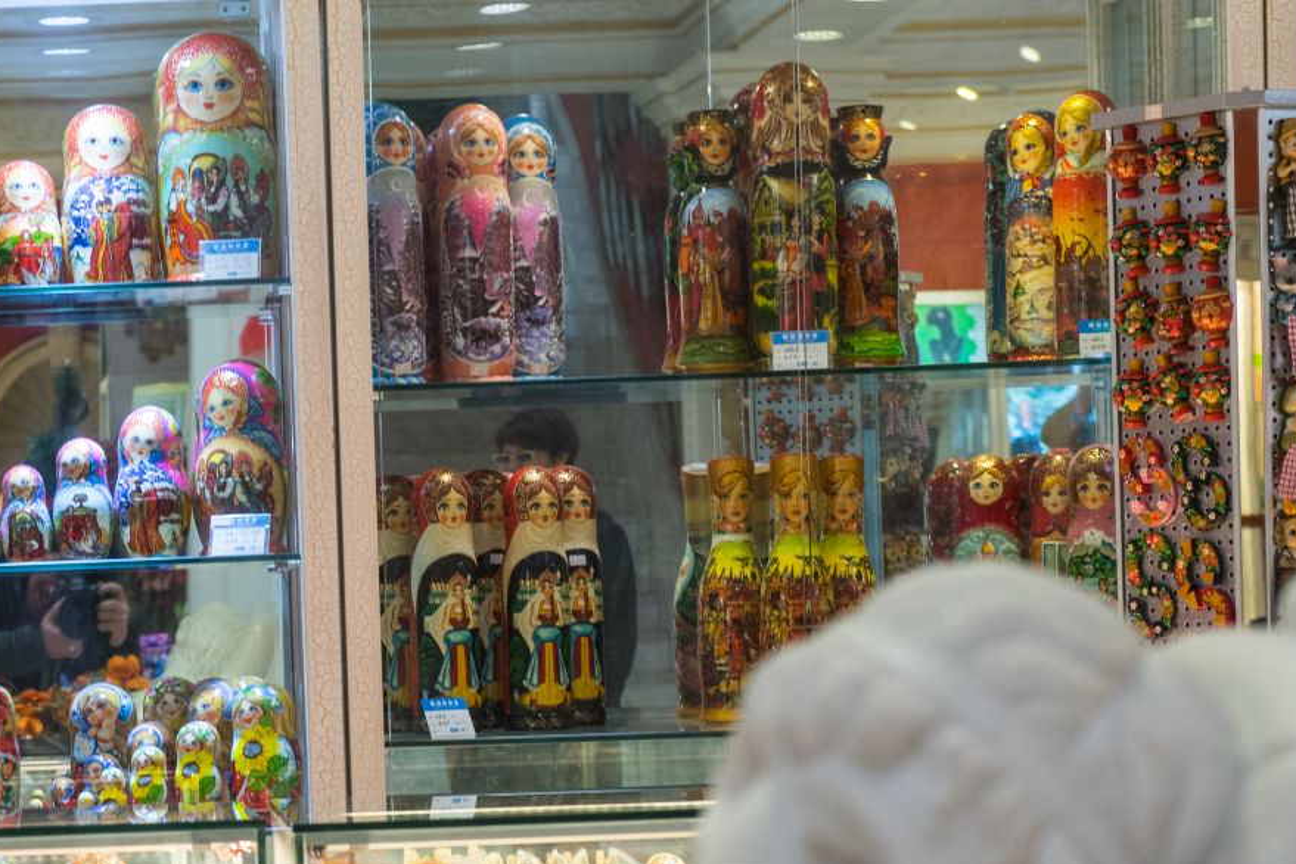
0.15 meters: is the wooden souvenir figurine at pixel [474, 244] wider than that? no
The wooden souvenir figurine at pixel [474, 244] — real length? roughly 0.28 meters
